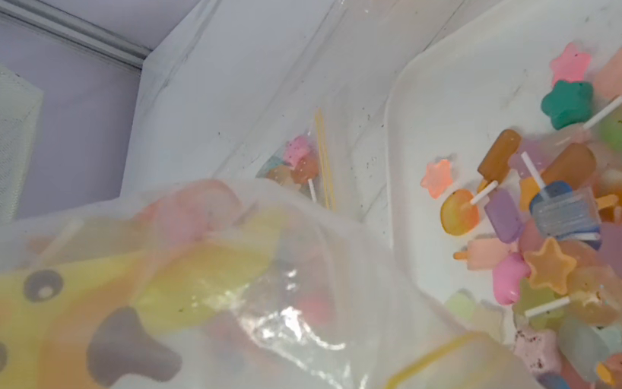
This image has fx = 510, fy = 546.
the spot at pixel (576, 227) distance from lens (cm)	19.6
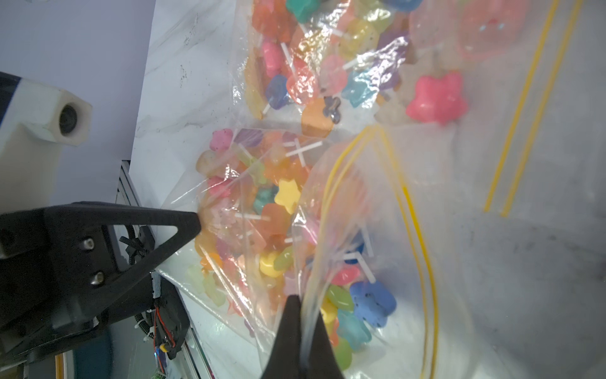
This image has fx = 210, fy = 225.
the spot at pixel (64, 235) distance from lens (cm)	12.1
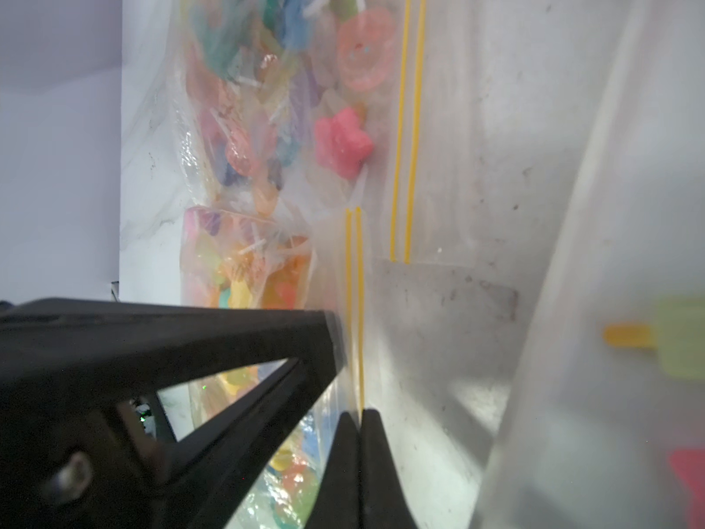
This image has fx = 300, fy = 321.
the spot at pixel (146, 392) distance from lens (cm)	6.1
